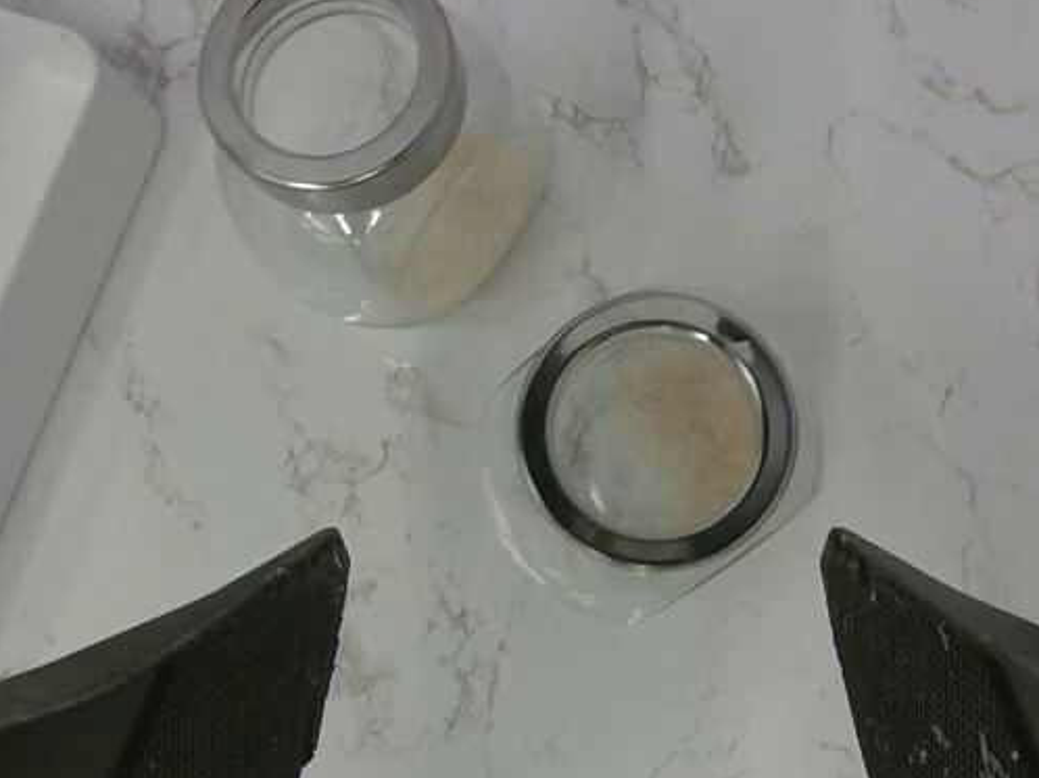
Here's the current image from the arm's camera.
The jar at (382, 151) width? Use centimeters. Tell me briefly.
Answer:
I'd say 12.4 cm.
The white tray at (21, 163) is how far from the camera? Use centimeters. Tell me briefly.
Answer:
That's 32.1 cm.
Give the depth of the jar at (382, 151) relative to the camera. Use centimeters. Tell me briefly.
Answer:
Somewhere near 20.6 cm.
